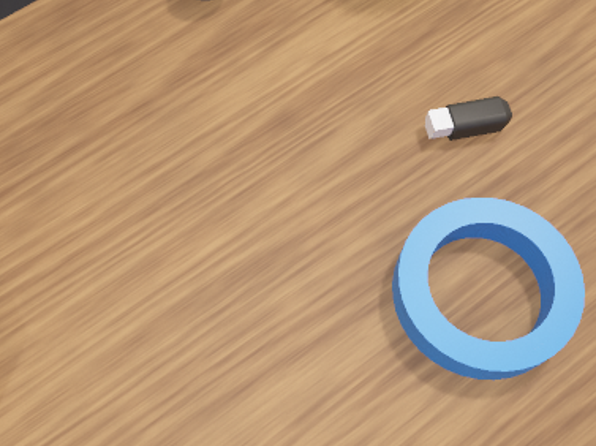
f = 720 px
[INFO] the point at (10, 98) vs the point at (449, 326) depth delta: 8.1 cm
[INFO] camera depth of the point at (143, 313): 44.4 cm
[INFO] depth at the point at (471, 35): 54.0 cm
[INFO] the point at (498, 362) depth (from camera): 41.6 cm
[INFO] depth of the plug at (468, 119): 48.8 cm
[INFO] the point at (460, 252) depth value: 46.9 cm
[INFO] the point at (571, 318) z-depth: 42.9 cm
[INFO] est. distance the point at (143, 313) to the plug at (468, 119): 25.0 cm
